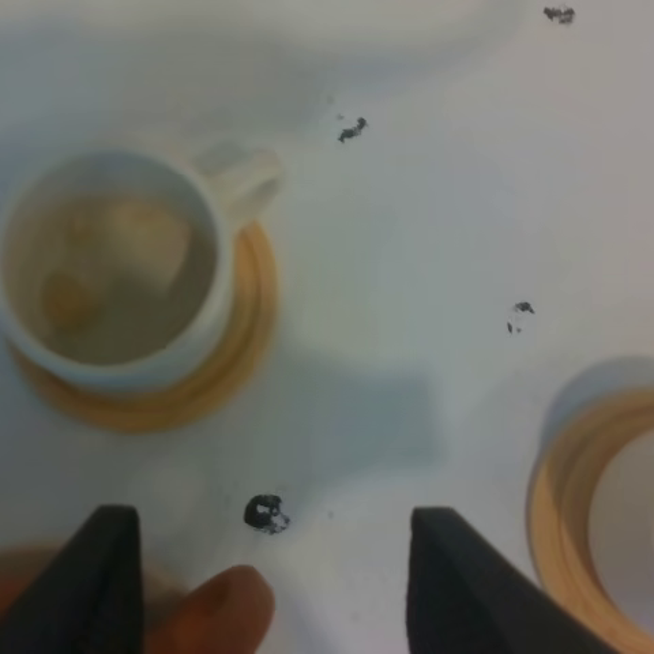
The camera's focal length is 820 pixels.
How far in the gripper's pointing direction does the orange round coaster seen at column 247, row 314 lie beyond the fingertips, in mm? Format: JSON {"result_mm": 100}
